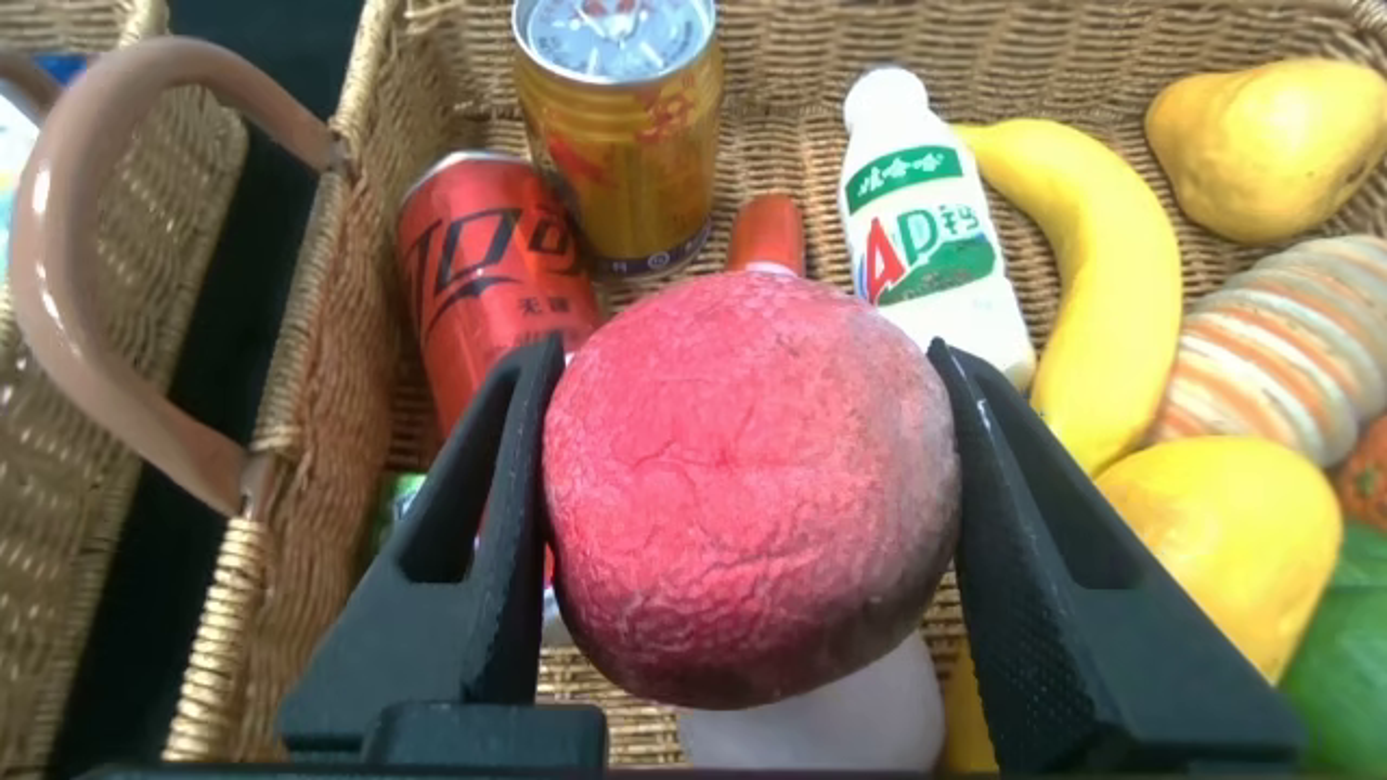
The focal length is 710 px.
How much is the width of the red fruit?
6.0 cm.

Which is at less depth: the cans or the red fruit?
The red fruit.

Determine the distance from the red fruit at (746, 510) to the cans at (521, 258).
14.4 cm.

